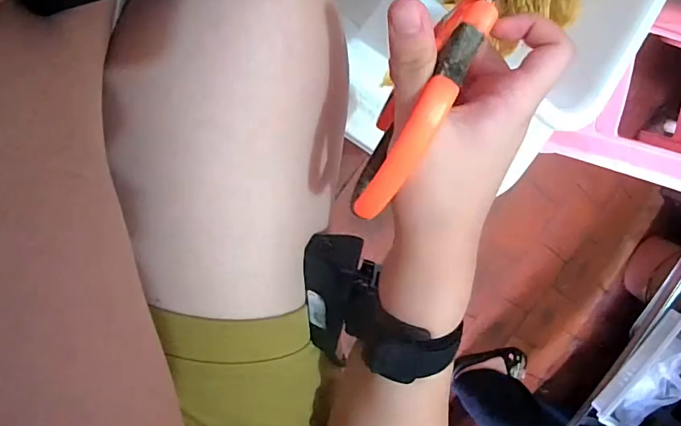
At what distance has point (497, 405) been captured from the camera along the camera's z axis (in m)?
0.944

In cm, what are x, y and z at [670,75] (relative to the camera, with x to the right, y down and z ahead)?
(75.9, -33.5, 93.9)

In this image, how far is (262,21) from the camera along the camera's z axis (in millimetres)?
206

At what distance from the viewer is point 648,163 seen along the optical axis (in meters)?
0.668

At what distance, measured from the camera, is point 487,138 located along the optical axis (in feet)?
0.679

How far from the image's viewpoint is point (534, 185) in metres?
0.953

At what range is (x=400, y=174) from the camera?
198 millimetres

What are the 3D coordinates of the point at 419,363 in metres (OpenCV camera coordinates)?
(0.039, 0.079, 0.248)

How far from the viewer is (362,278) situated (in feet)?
0.884

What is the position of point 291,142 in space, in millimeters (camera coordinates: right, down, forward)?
(-24, -33, 235)

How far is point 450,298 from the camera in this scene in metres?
0.238

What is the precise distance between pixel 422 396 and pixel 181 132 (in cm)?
18.3

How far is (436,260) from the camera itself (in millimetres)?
229
